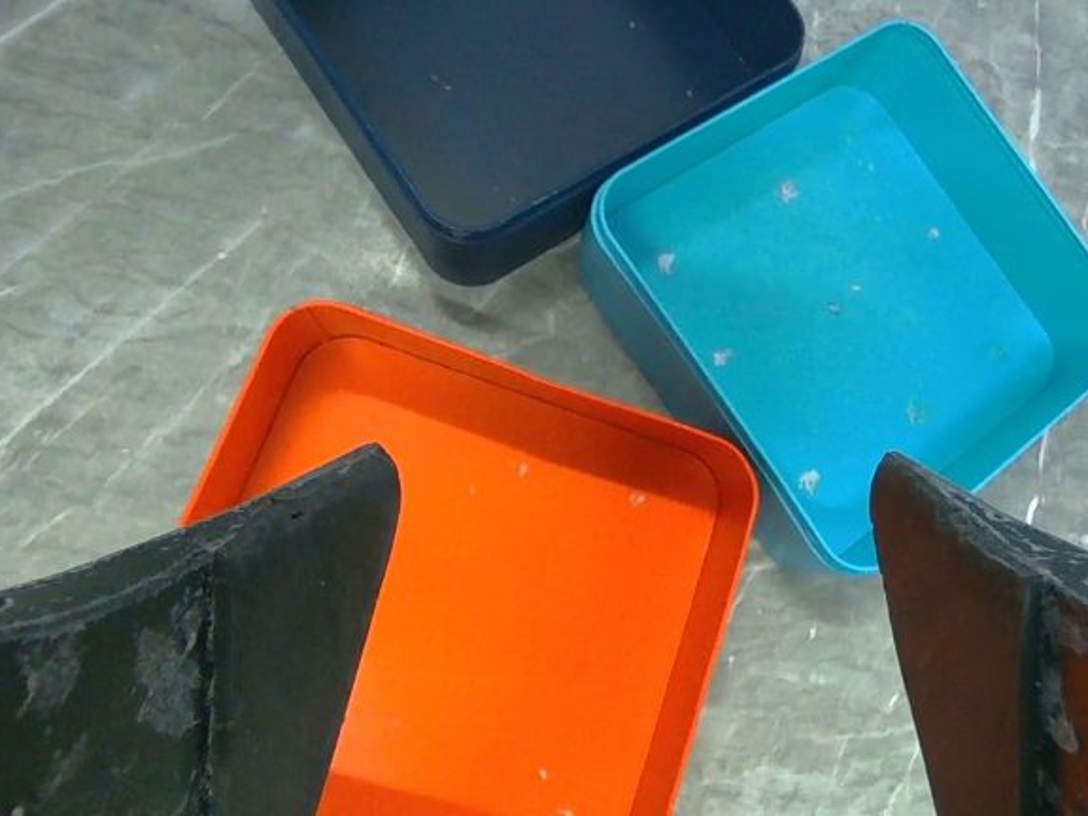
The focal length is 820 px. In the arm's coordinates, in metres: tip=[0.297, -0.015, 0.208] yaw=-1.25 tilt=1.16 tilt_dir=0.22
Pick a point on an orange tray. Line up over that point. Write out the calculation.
Orange tray: at (575, 503)
Going straight down, the gripper lands at: (538, 528)
Offset right in the picture ≈ 0.014 m
Offset up in the picture ≈ 0.011 m
Picture right, in the arm's axes = (cos(yaw), sin(yaw)) = (cos(-1.25), sin(-1.25)) = (0.315, -0.949)
Picture up, in the arm's axes = (-sin(yaw), cos(yaw)) = (0.949, 0.315)
Move = offset right · picture right + offset up · picture up = 0.014 · (0.315, -0.949) + 0.011 · (0.949, 0.315) = (0.015, -0.010) m
New position = tip + move = (0.297, -0.015) + (0.015, -0.010) = (0.312, -0.025) m
Length of the move = √(0.015² + (-0.010)²) = 0.018 m
Lined up to begin with (within 0.02 m)? 0.018 < 0.02, so yes
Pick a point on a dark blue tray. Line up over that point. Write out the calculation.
Dark blue tray: at (514, 42)
Going straight down, the gripper lands at: (538, 528)
Offset right in the picture ≈ -0.025 m
Offset up in the picture ≈ 0.221 m
Picture right, in the arm's axes = (cos(yaw), sin(yaw)) = (cos(-1.25), sin(-1.25)) = (0.315, -0.949)
Picture up, in the arm's axes = (-sin(yaw), cos(yaw)) = (0.949, 0.315)
Move = offset right · picture right + offset up · picture up = -0.025 · (0.315, -0.949) + 0.221 · (0.949, 0.315) = (0.202, 0.093) m
New position = tip + move = (0.297, -0.015) + (0.202, 0.093) = (0.499, 0.078) m
Length of the move = √(0.202² + 0.093²) = 0.222 m
Lined up to begin with (within 0.02 m)? 0.222 ≥ 0.02, so no
